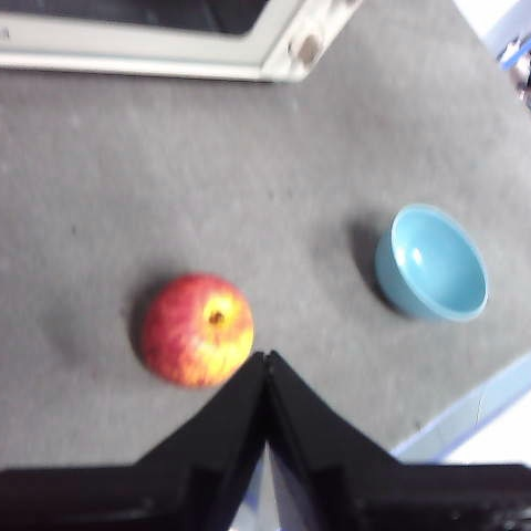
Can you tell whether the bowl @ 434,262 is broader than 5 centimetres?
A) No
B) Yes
B)
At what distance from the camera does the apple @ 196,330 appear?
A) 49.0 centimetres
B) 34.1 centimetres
B)
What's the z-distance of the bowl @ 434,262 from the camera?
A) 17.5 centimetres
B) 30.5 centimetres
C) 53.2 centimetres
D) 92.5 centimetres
C)
